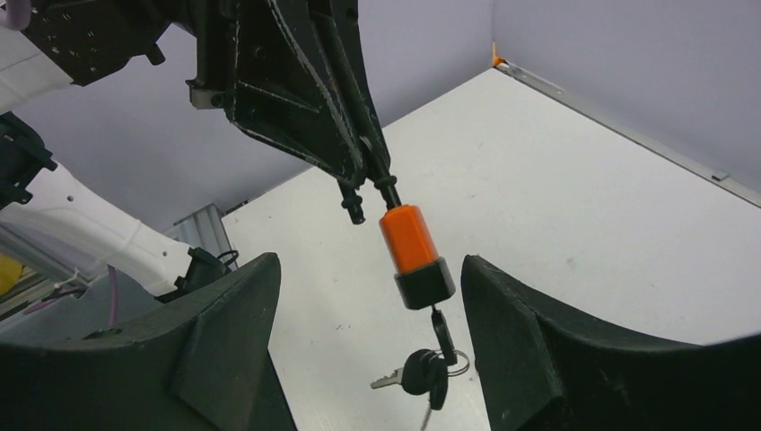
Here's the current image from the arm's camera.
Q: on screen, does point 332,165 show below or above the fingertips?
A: above
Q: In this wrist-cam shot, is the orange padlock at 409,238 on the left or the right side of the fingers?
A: right
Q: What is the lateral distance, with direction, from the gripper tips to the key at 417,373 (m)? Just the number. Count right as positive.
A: +0.023
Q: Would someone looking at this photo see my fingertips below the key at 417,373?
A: no
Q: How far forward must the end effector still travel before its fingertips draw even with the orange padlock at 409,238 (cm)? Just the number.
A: 1.3
